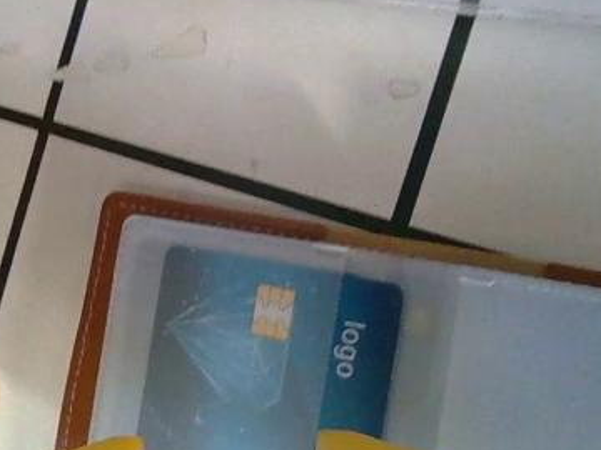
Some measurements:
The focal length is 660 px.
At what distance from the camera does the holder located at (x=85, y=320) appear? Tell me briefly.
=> Close to 0.164 m.
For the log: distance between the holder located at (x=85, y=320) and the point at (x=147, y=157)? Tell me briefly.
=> ~0.045 m
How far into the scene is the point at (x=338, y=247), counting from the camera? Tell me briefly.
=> 0.144 m, roughly.
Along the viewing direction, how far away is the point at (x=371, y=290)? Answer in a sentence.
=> The point at (x=371, y=290) sits about 0.138 m away.
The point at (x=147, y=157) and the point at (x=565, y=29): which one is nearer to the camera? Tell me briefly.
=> Going with the point at (x=565, y=29).
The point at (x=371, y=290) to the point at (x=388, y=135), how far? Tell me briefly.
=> Roughly 0.035 m.
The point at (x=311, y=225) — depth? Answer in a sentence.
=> It's 0.151 m away.
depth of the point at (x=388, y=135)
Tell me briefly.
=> Looks like 0.148 m.
